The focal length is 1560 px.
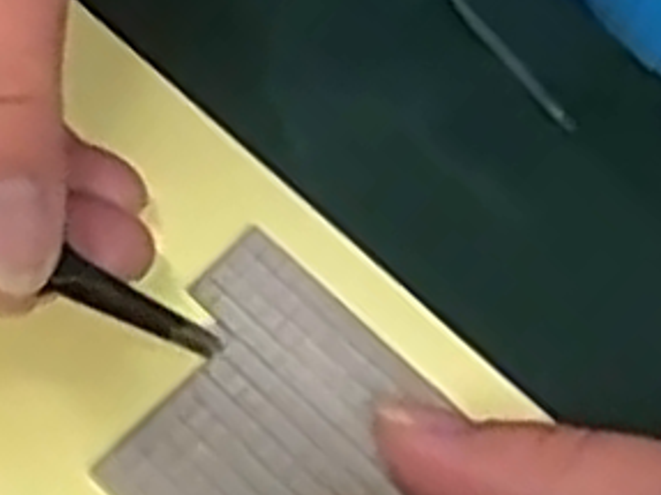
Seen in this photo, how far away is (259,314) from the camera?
0.857 feet

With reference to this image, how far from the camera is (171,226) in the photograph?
0.265 m

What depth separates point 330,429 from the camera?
25.3cm

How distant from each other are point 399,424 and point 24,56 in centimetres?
7.9

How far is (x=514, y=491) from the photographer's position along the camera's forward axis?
0.228 meters

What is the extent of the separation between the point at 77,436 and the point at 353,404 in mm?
45

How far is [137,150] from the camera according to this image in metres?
0.268

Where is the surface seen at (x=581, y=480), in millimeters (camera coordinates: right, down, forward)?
(36, 33, 226)

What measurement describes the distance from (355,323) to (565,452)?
47mm

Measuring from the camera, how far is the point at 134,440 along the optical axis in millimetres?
250

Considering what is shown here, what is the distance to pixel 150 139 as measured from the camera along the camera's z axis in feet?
0.881

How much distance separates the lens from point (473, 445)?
0.235m

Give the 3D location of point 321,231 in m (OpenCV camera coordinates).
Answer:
(-0.002, -0.003, 0.269)

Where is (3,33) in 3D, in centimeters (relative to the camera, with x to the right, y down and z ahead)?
(-4.5, -3.0, 21.3)

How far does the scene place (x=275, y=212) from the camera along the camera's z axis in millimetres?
269
